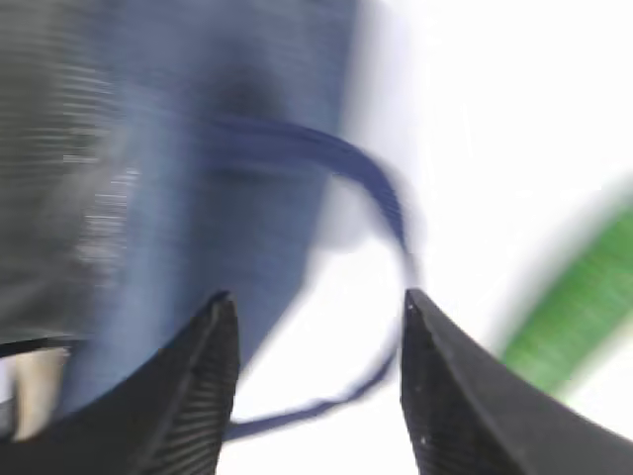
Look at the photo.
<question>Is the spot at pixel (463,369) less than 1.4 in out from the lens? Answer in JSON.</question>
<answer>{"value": false}</answer>
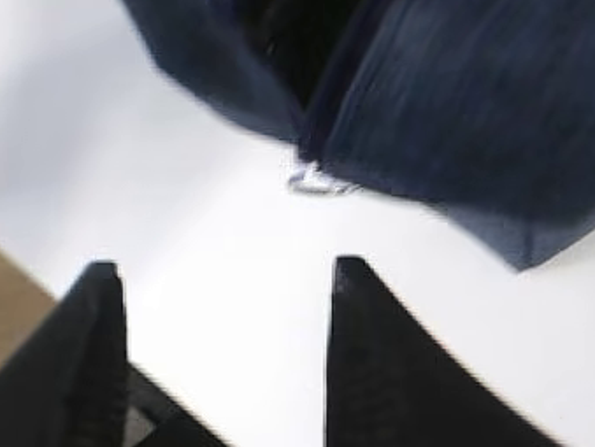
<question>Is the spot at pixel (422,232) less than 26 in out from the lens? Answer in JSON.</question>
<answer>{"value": true}</answer>
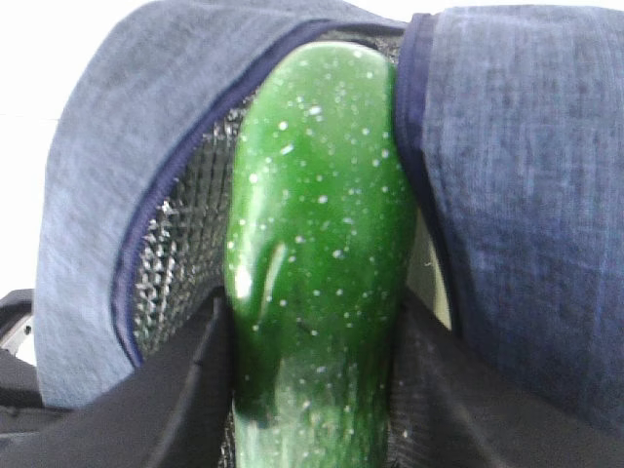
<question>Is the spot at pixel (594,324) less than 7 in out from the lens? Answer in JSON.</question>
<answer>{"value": true}</answer>
